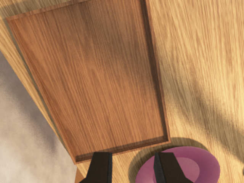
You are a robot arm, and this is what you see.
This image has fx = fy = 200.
The Euclidean distance from the plate at pixel [190, 164] to the tray at pixel [97, 74] measures 27.1 cm.
From the lens, the spot at [241, 120] is about 37.8 cm away.
The camera sees the tray at pixel [97, 74] at a depth of 31.4 cm.
Between the spot at [63, 59] and the plate at pixel [190, 164], the greater distance from the camera belongs to the plate at pixel [190, 164].
In this photo, of the spot at [240, 121] and the spot at [51, 5], the one closer to the camera is the spot at [51, 5].
The estimated depth of the spot at [177, 83] from the camera is 33.5 cm.
